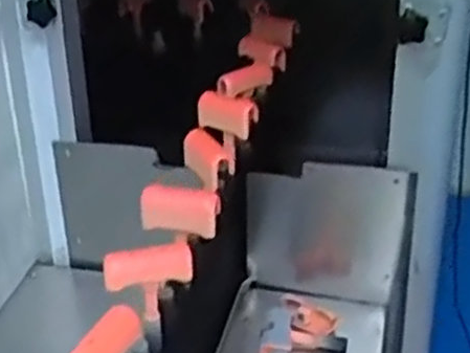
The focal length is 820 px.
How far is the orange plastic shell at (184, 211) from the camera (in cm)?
81.7
